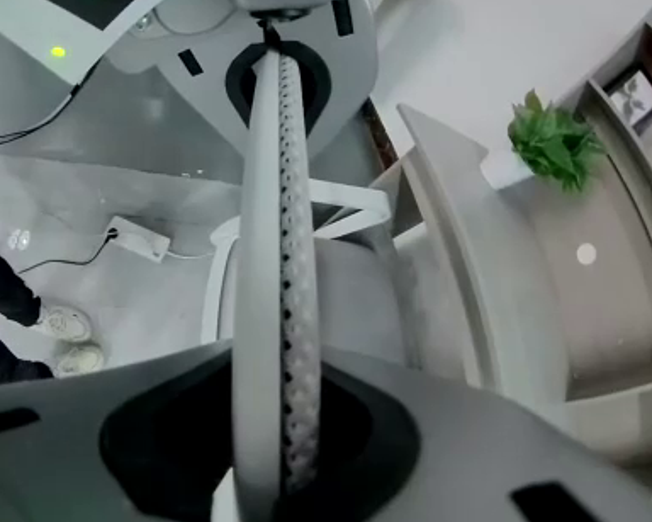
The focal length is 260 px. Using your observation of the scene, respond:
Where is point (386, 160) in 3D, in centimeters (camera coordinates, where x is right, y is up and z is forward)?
(28.8, 44.7, 112.3)

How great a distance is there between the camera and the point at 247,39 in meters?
0.068

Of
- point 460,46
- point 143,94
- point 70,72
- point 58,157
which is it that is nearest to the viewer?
point 70,72

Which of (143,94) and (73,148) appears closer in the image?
(73,148)

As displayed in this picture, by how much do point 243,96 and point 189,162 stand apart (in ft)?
2.253

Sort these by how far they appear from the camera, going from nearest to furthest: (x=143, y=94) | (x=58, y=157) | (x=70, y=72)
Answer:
(x=70, y=72) < (x=58, y=157) < (x=143, y=94)

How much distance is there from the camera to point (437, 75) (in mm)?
843

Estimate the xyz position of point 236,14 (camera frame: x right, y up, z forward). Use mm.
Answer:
(-26, 82, 58)

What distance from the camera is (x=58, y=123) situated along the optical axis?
41.2cm

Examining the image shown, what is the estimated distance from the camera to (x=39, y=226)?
1.708ft

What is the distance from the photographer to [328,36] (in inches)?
2.76

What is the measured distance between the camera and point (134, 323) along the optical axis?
66.2 centimetres

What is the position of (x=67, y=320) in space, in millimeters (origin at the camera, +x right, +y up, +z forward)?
(-731, -212, 512)

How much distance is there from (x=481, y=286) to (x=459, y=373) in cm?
56.3

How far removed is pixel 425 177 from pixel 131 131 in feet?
2.624

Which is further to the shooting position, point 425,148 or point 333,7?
point 425,148

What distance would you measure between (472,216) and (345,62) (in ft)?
1.422

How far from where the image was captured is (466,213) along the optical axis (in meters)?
0.425

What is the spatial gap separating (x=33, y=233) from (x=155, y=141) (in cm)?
55.2

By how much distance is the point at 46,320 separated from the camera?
1.504 ft

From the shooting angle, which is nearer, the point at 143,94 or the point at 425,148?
the point at 425,148

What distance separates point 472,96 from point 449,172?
56.5 cm

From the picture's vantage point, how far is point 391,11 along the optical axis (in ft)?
3.151
